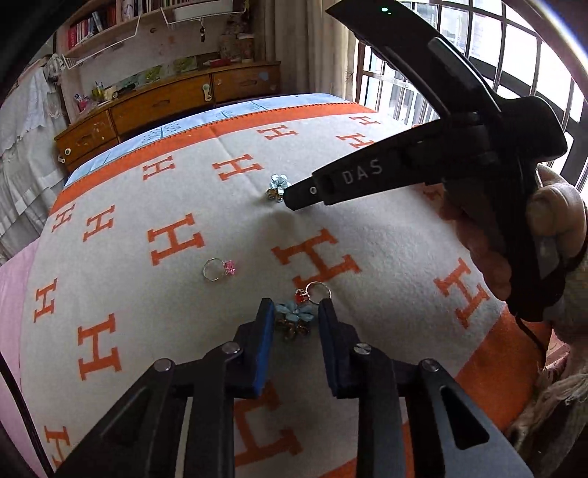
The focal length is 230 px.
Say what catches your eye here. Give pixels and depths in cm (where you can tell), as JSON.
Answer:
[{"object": "barred window", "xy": [477, 47]}, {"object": "red-stone ring", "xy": [312, 292]}, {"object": "blue flower brooch", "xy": [295, 315], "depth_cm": 12.4}, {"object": "pink-stone ring", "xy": [219, 268]}]

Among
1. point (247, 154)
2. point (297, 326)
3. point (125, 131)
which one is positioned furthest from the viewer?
point (125, 131)

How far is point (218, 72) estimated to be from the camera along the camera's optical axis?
0.746m

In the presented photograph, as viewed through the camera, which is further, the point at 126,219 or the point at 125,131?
the point at 125,131

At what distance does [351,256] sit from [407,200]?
0.099 meters

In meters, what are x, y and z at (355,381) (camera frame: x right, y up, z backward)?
(0.020, -0.043, -0.062)

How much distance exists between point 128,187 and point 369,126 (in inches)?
14.84

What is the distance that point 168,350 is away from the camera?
11.0 cm

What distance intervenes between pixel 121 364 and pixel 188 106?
1.082 metres

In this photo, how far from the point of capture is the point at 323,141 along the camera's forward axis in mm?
275

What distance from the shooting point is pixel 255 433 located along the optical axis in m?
0.085

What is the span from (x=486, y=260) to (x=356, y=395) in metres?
0.101

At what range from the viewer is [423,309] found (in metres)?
0.128

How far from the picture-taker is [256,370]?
0.067 meters

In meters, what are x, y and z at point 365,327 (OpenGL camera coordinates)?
(0.043, -0.045, -0.122)

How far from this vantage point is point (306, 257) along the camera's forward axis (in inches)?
6.07

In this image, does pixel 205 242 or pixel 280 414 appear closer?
pixel 280 414

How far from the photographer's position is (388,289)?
0.138 m
